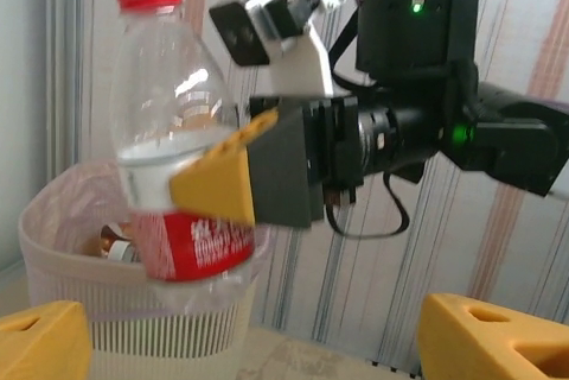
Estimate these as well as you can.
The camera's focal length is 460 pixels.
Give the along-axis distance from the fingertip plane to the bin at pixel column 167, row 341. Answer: 233 mm
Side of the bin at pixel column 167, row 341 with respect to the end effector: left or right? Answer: left
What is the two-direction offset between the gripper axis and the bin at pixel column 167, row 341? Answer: left by 74 mm and down by 274 mm
